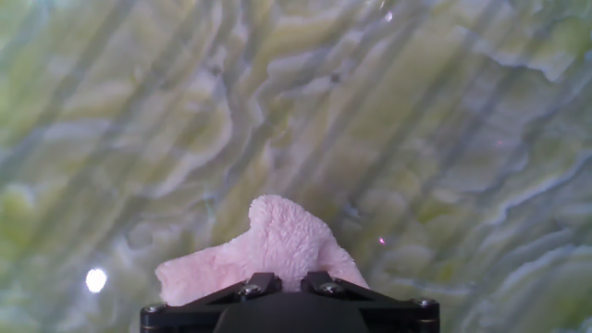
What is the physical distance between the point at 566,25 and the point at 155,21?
0.932 feet

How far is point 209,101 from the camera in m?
0.281

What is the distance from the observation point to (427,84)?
0.293 metres

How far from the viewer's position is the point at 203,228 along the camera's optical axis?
0.290 m

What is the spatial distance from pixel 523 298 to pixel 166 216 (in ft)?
0.892

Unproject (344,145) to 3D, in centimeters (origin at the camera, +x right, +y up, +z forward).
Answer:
(3.2, 1.2, 29.3)

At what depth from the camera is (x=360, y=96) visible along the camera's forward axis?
290 mm

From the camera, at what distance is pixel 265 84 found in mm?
283

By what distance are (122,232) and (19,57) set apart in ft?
0.424

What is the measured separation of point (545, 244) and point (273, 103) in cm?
23.0

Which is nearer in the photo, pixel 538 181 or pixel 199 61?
pixel 199 61

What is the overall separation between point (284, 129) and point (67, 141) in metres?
0.143

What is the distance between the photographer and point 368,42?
28.6 centimetres

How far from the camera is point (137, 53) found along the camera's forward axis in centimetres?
27.3

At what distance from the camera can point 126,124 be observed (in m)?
0.277

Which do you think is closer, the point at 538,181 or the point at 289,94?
the point at 289,94

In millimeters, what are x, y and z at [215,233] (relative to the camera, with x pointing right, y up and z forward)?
(-58, -49, 292)

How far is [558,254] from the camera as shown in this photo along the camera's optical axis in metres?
0.319

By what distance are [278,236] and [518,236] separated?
217mm

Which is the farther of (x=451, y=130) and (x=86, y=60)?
(x=451, y=130)

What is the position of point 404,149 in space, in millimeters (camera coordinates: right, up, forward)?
(75, 9, 297)
